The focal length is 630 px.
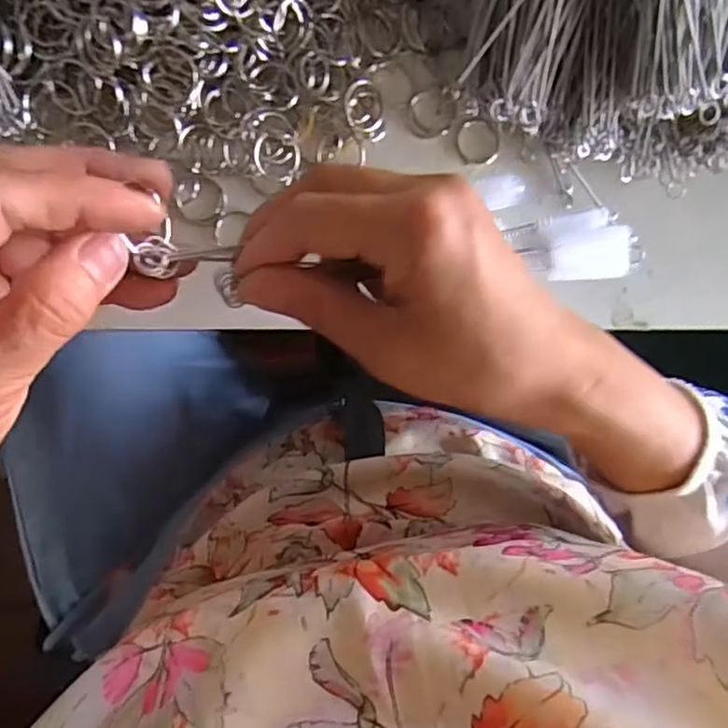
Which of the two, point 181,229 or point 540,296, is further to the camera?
point 181,229

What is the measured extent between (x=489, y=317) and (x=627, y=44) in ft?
0.663

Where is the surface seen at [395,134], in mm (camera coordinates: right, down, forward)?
(17, -124, 342)

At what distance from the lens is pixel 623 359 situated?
22.6 centimetres

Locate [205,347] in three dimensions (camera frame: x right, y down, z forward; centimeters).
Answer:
(-10.9, -1.1, 43.4)

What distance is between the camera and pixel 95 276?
0.184 meters

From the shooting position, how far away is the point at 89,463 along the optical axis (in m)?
0.374

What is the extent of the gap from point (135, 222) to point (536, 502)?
218 millimetres

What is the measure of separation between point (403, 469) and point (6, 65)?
0.853ft

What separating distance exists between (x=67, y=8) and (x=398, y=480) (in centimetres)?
26.6

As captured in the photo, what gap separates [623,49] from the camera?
311 mm

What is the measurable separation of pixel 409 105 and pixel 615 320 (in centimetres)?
16.8

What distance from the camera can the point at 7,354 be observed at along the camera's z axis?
172mm

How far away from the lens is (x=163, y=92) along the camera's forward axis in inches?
11.97

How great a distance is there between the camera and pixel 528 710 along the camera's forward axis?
173mm

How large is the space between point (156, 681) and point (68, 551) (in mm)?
207

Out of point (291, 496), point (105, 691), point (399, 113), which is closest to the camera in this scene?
point (105, 691)

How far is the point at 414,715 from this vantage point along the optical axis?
18.5 cm

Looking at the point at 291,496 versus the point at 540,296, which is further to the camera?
the point at 291,496

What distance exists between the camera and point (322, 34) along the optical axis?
318 mm

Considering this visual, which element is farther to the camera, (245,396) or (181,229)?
(245,396)

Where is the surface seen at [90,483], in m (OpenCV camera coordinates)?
(-0.162, 0.070, 0.375)

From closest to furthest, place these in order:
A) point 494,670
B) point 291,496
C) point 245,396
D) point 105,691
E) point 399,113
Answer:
point 494,670 < point 105,691 < point 291,496 < point 399,113 < point 245,396
